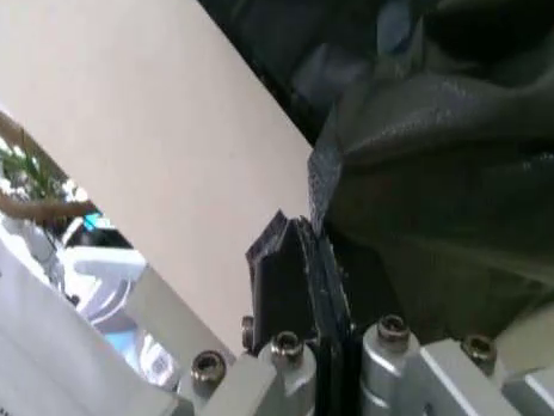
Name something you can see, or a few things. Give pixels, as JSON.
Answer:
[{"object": "black film", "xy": [482, 175]}]

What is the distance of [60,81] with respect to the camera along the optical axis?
594 millimetres

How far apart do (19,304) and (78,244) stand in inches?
40.96

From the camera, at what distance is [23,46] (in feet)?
1.916

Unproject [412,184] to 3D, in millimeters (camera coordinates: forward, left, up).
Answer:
(124, -43, 5)

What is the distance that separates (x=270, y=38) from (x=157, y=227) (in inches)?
15.09

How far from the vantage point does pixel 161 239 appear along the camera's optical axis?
0.679 meters

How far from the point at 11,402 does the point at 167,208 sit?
706 millimetres

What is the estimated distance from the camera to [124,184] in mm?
649

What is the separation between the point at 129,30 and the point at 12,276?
0.863 meters

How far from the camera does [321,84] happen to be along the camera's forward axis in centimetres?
39.0

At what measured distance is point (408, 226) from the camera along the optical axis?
12.8 cm

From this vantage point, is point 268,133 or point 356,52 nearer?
point 356,52

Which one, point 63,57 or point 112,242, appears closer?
point 63,57

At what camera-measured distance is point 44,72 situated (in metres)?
0.593

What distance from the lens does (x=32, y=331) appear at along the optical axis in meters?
1.055

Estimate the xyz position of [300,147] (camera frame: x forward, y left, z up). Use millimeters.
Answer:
(514, -30, 59)

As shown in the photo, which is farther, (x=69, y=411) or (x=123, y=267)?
(x=123, y=267)
